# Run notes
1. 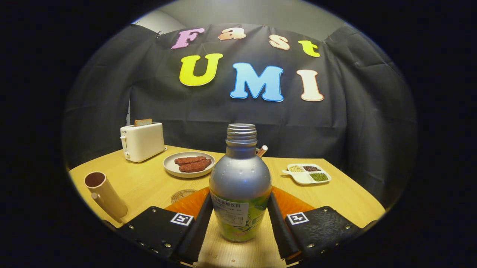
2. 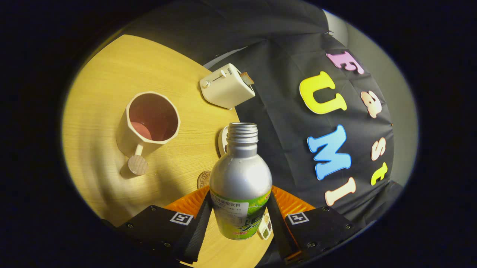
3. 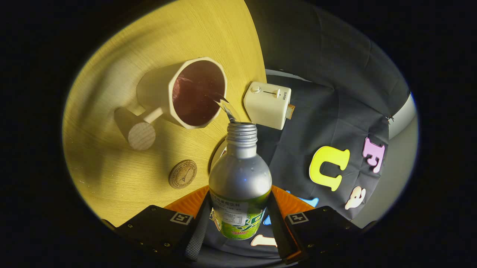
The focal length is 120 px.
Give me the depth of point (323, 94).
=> about 70.1 centimetres
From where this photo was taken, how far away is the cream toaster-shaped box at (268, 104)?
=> about 39.2 centimetres
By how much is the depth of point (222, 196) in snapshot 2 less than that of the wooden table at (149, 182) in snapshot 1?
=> 16.3 centimetres
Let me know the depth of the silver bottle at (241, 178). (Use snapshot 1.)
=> about 9.4 centimetres
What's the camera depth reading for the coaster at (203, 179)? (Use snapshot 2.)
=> about 26.0 centimetres
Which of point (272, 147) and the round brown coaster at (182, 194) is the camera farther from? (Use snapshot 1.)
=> point (272, 147)
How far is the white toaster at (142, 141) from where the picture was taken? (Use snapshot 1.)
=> about 38.2 centimetres
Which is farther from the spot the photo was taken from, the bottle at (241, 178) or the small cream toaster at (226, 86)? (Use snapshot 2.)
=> the small cream toaster
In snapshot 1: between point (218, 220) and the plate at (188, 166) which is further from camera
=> the plate at (188, 166)
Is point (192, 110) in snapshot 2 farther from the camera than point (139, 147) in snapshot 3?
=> yes
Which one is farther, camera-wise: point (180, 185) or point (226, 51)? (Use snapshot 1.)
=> point (226, 51)
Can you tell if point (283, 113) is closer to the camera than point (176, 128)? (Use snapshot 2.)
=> no
